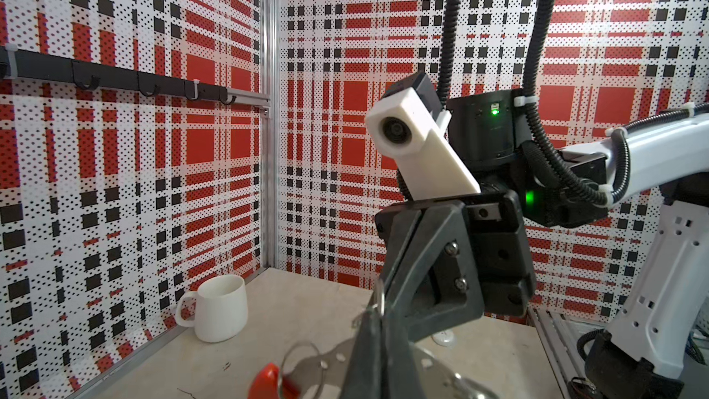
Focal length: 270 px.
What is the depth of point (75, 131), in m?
0.406
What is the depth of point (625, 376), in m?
0.347
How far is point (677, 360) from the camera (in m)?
0.338
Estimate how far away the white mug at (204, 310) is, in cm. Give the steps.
Real span ≈ 14.1 cm
Endpoints: (175, 314), (247, 305)
Apparent span = √((247 − 175)² + (314 − 305)²) = 73 px
Depth = focal length × real span ÷ apparent span = 270 × 14.1 ÷ 73 = 52.2 cm
